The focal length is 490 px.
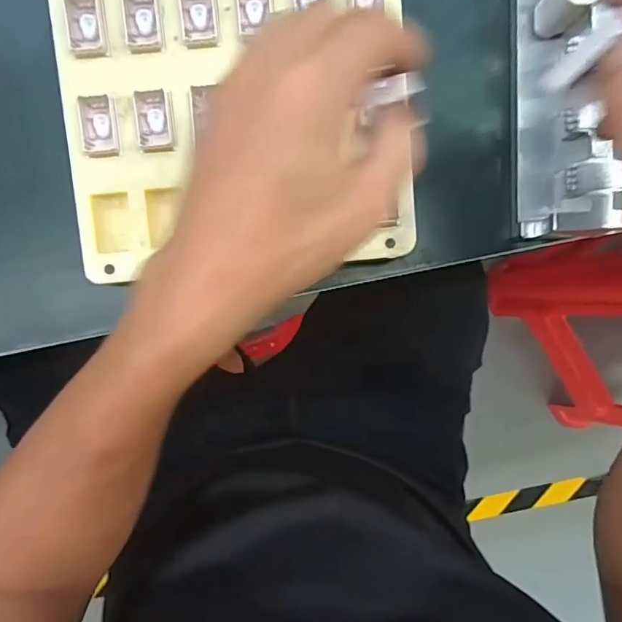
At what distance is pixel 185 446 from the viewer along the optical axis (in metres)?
0.377

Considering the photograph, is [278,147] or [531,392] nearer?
[278,147]

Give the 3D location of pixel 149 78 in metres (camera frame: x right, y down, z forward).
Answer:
(-0.093, -0.132, 0.289)

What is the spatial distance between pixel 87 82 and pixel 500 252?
27.2 cm

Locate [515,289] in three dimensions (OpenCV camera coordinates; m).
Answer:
(0.423, -0.042, 1.051)

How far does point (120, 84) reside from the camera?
28.7 centimetres

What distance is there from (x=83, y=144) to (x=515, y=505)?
3.632 feet

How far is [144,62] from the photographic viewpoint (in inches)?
11.45

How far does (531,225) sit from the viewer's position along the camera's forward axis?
12.56 inches

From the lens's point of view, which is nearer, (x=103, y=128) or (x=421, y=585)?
(x=421, y=585)

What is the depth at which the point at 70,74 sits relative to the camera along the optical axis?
287mm

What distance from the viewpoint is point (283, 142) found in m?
0.176

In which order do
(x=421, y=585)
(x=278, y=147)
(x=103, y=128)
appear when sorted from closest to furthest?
(x=278, y=147)
(x=421, y=585)
(x=103, y=128)

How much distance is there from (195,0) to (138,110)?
0.070m

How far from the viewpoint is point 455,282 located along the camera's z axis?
1.448 ft

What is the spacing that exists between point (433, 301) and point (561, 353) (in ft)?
2.002

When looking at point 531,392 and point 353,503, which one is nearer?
point 353,503

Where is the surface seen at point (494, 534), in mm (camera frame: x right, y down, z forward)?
(410, 502, 1077)

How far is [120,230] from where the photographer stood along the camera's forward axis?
0.972 feet

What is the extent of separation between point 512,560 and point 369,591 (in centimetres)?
97.1

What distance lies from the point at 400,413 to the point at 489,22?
29.4cm

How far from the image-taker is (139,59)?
0.291 m

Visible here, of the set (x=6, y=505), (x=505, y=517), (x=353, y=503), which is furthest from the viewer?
(x=505, y=517)
